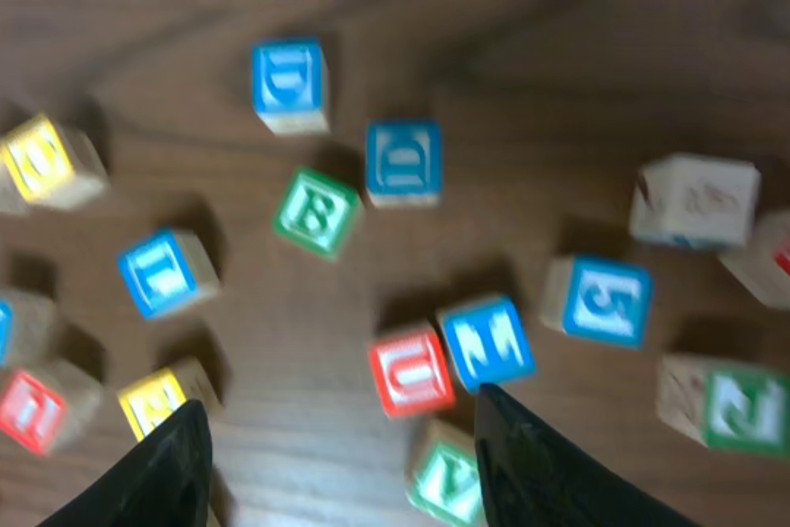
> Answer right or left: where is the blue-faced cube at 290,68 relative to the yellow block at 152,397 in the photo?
Right.
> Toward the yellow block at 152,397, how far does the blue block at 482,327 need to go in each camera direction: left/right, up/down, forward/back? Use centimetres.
Left 14.3 centimeters, down 3.5 centimeters, forward 1.9 centimeters.
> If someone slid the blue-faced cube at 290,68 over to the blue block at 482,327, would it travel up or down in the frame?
Down.
